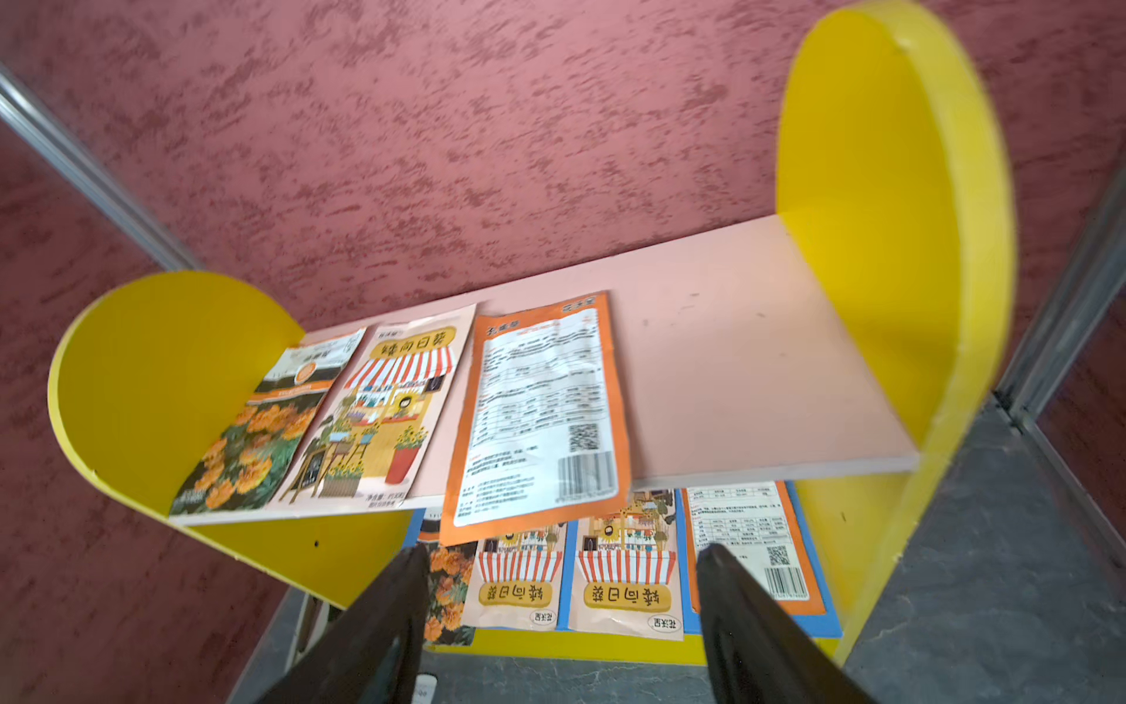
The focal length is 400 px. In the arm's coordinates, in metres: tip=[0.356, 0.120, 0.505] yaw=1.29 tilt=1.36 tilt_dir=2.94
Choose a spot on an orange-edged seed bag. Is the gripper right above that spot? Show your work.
Orange-edged seed bag: at (543, 414)
Going straight down, the gripper lands at: (639, 671)
Error right in the image: about -0.040 m
Error up in the image: about 0.122 m
Image right, in the arm's axes = (cos(yaw), sin(yaw)) = (cos(1.29), sin(1.29)) = (0.277, 0.961)
Image up, in the arm's axes = (-sin(yaw), cos(yaw)) = (-0.961, 0.277)
Move = error right * image right + error up * image up = -0.040 * (0.277, 0.961) + 0.122 * (-0.961, 0.277) = (-0.128, -0.005) m
New position = tip + move = (0.356, 0.120) + (-0.128, -0.005) = (0.228, 0.115) m
Length of the move = sqrt((-0.128)^2 + (-0.005)^2) = 0.128 m
Lined up (within 0.02 m)? 0.128 >= 0.02, so no
